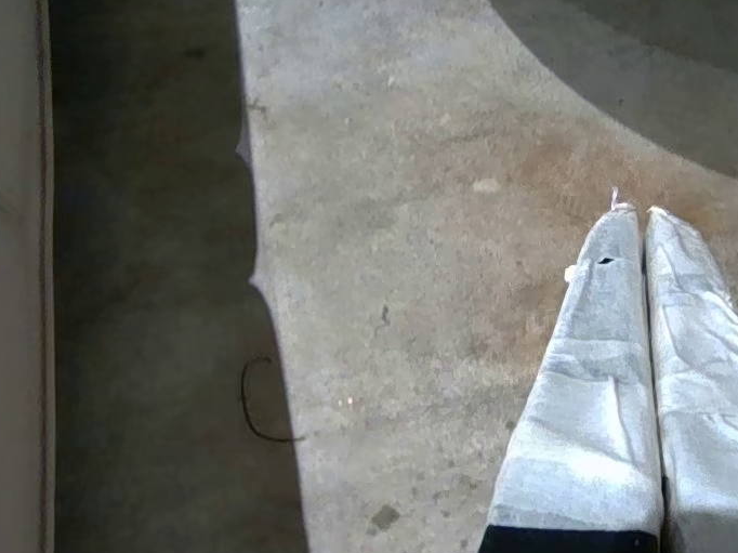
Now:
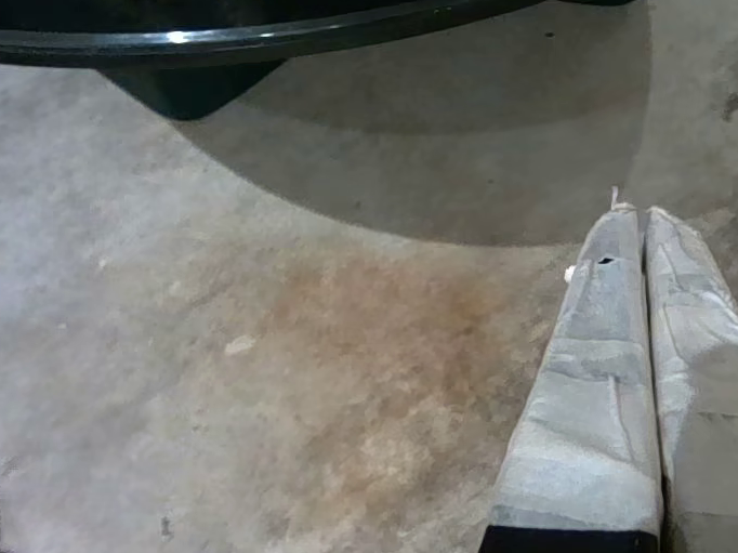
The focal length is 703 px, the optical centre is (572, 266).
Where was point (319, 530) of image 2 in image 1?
[511, 365]
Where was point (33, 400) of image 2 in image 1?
[307, 173]
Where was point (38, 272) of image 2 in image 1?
[338, 71]
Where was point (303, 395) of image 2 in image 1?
[528, 246]
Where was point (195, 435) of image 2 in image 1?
[429, 247]
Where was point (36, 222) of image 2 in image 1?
[347, 30]
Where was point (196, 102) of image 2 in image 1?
out of view
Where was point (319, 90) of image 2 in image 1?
out of view
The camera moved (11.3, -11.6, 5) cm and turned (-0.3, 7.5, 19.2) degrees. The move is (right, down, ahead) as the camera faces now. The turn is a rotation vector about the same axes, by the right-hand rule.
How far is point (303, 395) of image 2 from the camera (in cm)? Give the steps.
In image 1: (528, 246)
Lens distortion: small
With the camera's turn undone = (528, 246) rotated by (0.3, -7.5, -19.2) degrees = (431, 273)
Disparity in x = 431 − 303 = 128 px
Pixels from centre = 431 − 572 = -141 px
Depth = (focal length × move right − pixels from centre × move ahead) ÷ disparity = (703 × 11.3 − (-141) × 5) ÷ 128 = (7943.9 − (-705)) ÷ 128 = 8648.9 ÷ 128 = 67.6 cm
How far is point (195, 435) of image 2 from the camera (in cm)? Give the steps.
In image 1: (429, 247)
Lens distortion: small
With the camera's turn undone = (429, 247) rotated by (0.3, -7.5, -19.2) degrees = (333, 308)
Disparity in x = 333 − 195 = 138 px
Pixels from centre = 333 − 572 = -239 px
Depth = (focal length × move right − pixels from centre × move ahead) ÷ disparity = (703 × 11.3 − (-239) × 5) ÷ 138 = (7943.9 − (-1195)) ÷ 138 = 9138.9 ÷ 138 = 66.2 cm
